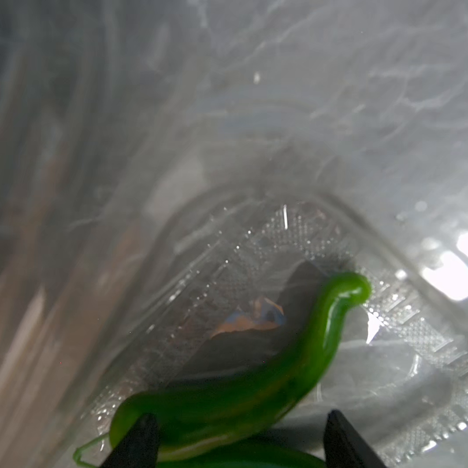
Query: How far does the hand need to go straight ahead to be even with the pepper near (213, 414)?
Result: 0.3 inches.
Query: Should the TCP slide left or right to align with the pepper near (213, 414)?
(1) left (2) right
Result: 1
